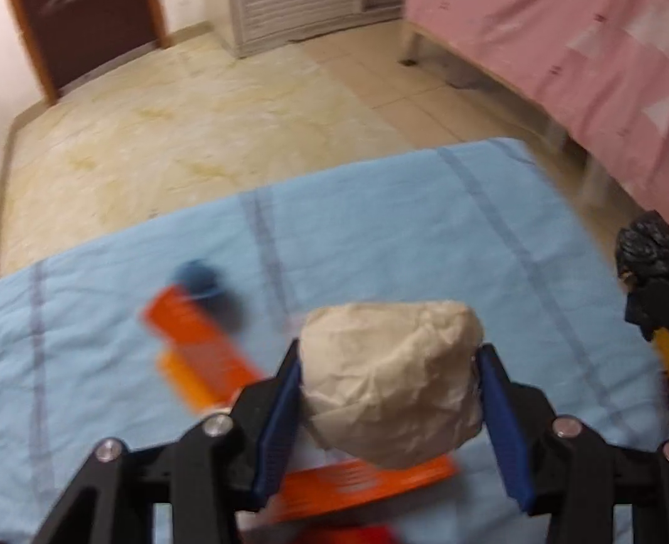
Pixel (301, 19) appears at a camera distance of 72 inches.
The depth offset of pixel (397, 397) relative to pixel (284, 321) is -6 inches.
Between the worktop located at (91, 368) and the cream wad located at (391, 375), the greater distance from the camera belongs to the worktop.
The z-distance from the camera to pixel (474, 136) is 57 inches.
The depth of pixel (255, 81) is 67 inches.
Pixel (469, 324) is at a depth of 4 inches.
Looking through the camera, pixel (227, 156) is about 56 inches away.
